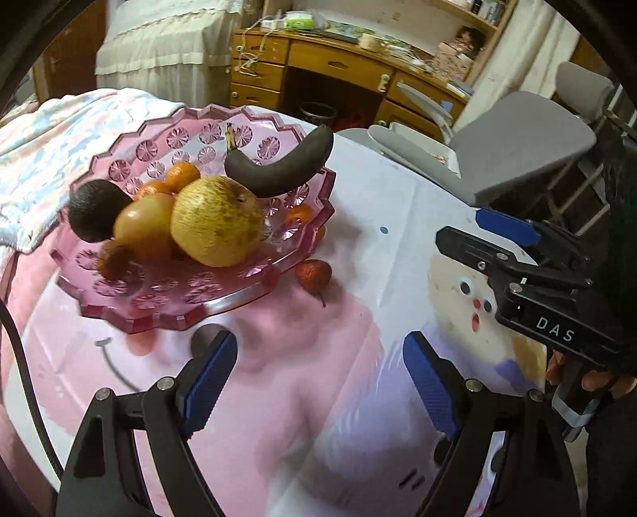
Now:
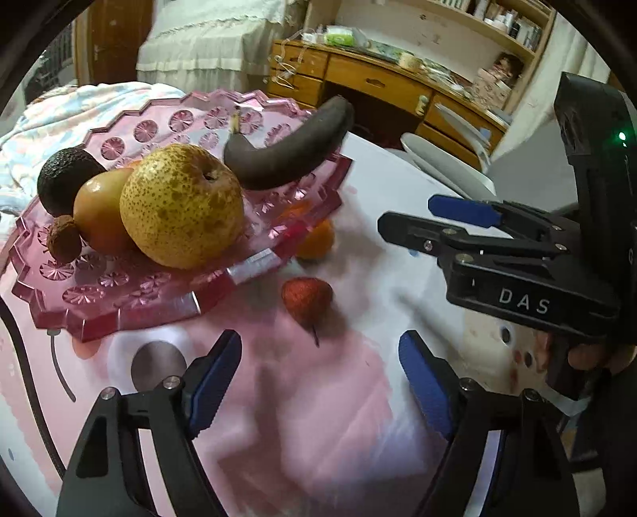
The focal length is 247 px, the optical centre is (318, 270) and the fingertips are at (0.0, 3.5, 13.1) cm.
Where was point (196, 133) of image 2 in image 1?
[193, 148]
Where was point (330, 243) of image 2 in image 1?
[323, 233]
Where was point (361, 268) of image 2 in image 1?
[346, 247]
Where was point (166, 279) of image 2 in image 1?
[211, 276]
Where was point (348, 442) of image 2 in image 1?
[352, 379]
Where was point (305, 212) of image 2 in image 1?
[310, 218]
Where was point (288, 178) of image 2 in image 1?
[288, 189]
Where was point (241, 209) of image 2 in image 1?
[263, 219]
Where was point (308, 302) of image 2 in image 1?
[316, 278]
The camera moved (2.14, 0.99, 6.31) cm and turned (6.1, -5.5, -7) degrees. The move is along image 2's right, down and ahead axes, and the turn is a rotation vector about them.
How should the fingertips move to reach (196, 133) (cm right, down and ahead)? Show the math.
In image 1: (193, 148)
Lens distortion: too large to triangulate
Depth by eye: about 21.0 cm
Right of the camera: about -13.0 cm
Down from the camera: about -14.6 cm
From the fingertips = (right, down, depth) - fingertips = (-13.0, -14.6, 21.0) - (0.0, 3.5, 13.1) = (-13.0, -18.1, 7.9) cm
Would closing now pinch that exact spot? no
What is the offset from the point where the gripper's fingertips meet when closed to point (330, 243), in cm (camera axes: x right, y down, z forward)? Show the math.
In image 1: (323, 233)
Lens distortion: small
Corrected for the turn = (323, 233) rotated by (-6.1, 5.5, 7) degrees = (350, 262)
Disparity in x = 350 - 330 = 20 px
Pixels from centre = 350 - 318 = 32 px
Depth = (focal length * move right - pixels from centre * move ahead) / disparity = (247 * 2.14 - 32 * 6.31) / 20 = (528.58 - 201.92) / 20 = 326.66 / 20 = 16.3 cm
Right of the camera = (x - centre x) * depth / focal length = (330 - 318) * 16.3 / 247 = 0.8 cm
Down from the camera = (y - centre y) * depth / focal length = (243 - 270) * 16.3 / 247 = -1.8 cm
From the fingertips = (right, down, depth) - fingertips = (0.8, -1.8, 16.3) - (0.0, 3.5, 13.1) = (0.8, -5.3, 3.2) cm
Would closing now pinch that exact spot? no
